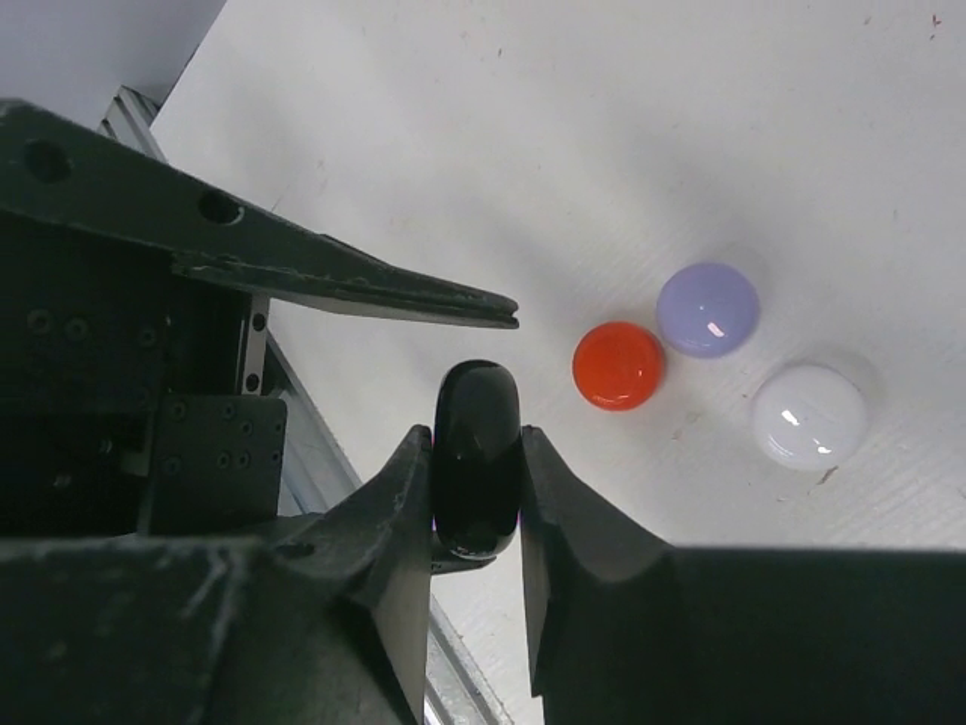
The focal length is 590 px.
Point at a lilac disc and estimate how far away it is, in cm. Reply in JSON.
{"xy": [710, 308], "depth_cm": 29.4}
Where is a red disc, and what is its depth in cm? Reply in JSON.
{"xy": [619, 358], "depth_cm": 31.5}
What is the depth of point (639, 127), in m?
0.338
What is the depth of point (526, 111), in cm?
37.4
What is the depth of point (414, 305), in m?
0.153
